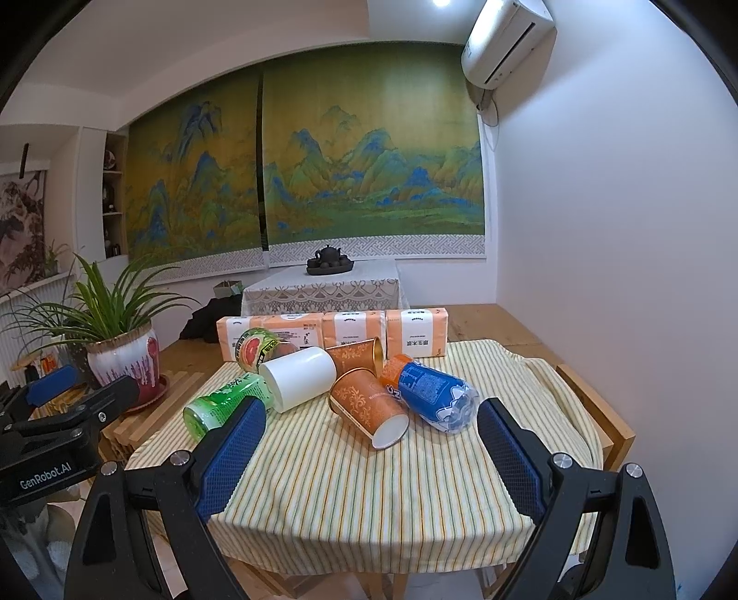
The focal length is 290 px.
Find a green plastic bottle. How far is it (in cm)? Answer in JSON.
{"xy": [206, 413], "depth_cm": 27.7}
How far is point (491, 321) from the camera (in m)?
1.568
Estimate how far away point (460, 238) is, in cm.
177.5
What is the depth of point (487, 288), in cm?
186.7
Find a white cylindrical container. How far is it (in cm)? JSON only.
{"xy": [295, 378], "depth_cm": 36.9}
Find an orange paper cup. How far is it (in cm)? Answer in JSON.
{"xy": [357, 399], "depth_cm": 31.4}
